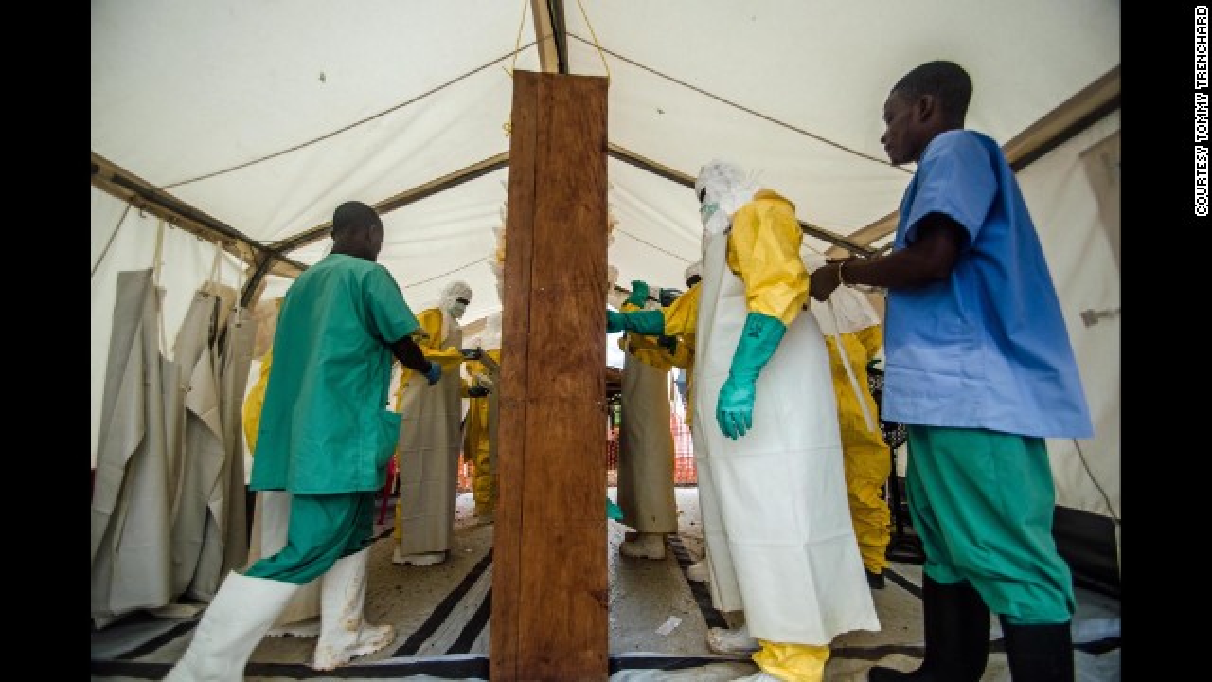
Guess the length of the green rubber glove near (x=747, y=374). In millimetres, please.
Looks like 382 mm.

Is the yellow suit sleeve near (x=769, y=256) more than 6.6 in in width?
yep

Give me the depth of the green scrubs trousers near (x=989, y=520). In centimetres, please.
About 150.4 cm.

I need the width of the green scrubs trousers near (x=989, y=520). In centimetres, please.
Close to 38.6 cm.

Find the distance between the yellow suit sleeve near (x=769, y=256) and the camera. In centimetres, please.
177.7 cm or so.

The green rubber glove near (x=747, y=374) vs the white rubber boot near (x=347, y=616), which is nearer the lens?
It's the green rubber glove.

